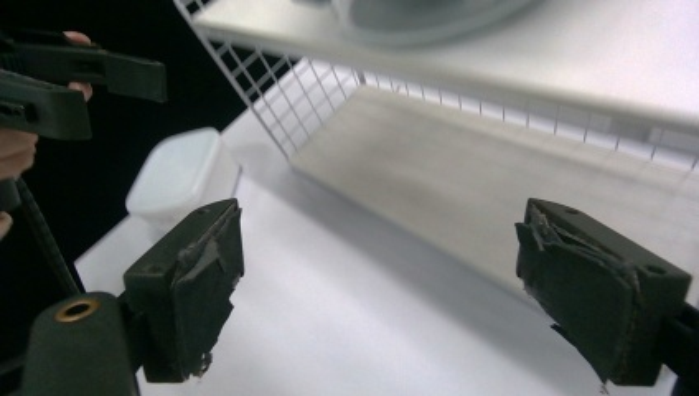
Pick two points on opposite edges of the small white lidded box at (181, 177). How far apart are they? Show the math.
True span ≈ 13.4 cm
Edge pixels: (126, 209), (227, 151)
Span in pixels = sqrt((227 - 126)^2 + (209 - 151)^2) = 116 px
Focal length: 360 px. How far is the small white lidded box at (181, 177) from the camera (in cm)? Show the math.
Depth = focal length * true span / span in pixels = 360 * 13.4 / 116 = 41.6 cm
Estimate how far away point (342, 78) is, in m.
0.516
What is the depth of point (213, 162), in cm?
42.9
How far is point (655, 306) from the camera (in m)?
0.062
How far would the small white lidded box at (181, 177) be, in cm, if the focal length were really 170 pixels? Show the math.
Depth = focal length * true span / span in pixels = 170 * 13.4 / 116 = 19.6 cm
